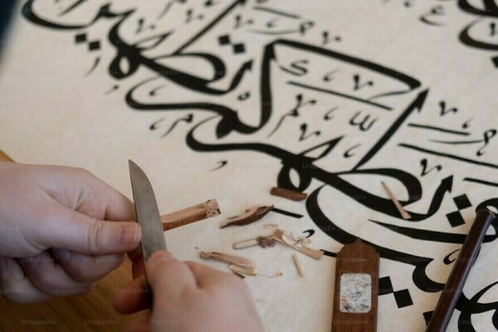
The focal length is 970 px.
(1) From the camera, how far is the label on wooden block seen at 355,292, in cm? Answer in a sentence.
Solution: The label on wooden block seen at 355,292 appears at a camera distance of 61cm.
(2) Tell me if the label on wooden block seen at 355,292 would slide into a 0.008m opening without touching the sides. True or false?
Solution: False
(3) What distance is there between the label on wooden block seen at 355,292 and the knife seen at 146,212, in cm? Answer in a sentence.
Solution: The distance from the label on wooden block seen at 355,292 to the knife seen at 146,212 is 14cm.
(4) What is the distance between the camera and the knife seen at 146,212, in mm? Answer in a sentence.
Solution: Looking through the camera, the knife seen at 146,212 is about 583mm away.
